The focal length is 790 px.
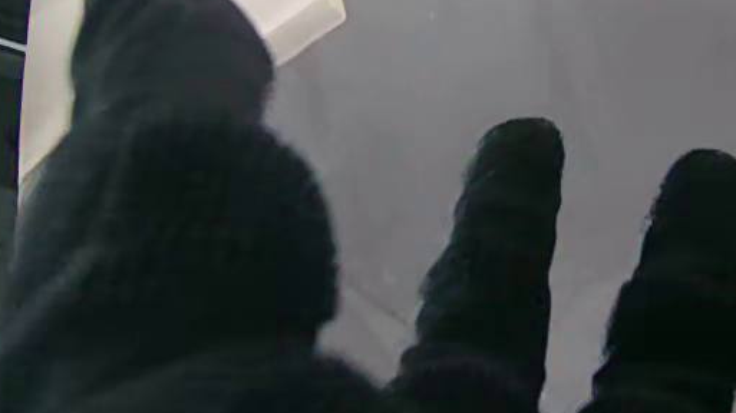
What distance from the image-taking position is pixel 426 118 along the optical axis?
0.701 meters

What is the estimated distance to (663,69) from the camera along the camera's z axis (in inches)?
22.81

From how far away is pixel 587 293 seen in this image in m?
0.589

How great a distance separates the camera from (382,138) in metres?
0.725

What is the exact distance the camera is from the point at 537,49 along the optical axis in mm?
652

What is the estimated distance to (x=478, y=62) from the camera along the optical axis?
68.4 centimetres

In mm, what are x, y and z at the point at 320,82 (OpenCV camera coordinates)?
(-43, -121, 781)

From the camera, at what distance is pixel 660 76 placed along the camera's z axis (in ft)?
1.903

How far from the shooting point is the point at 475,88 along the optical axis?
2.231 ft

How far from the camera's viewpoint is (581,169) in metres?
0.607
